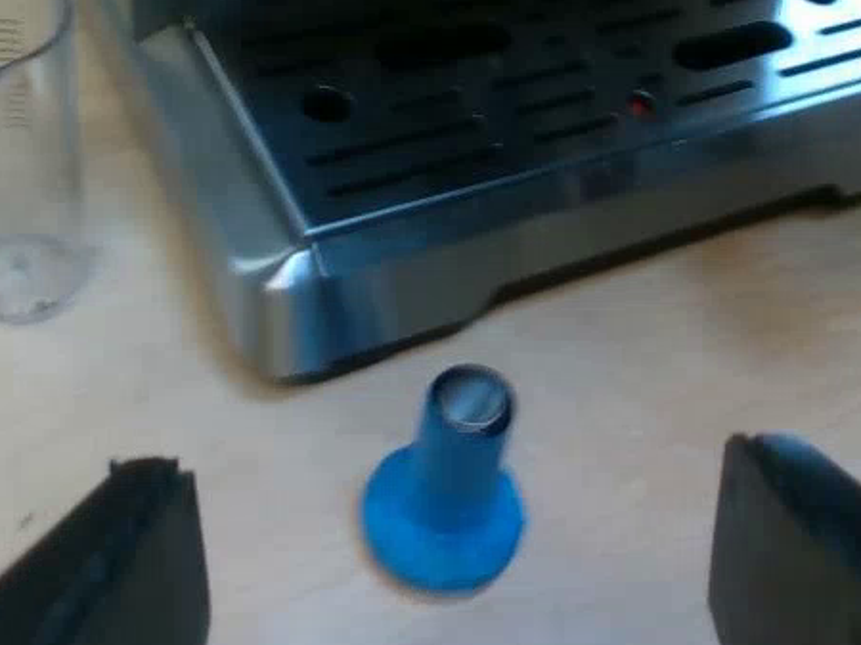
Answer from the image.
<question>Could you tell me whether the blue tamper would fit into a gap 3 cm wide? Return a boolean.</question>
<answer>False</answer>
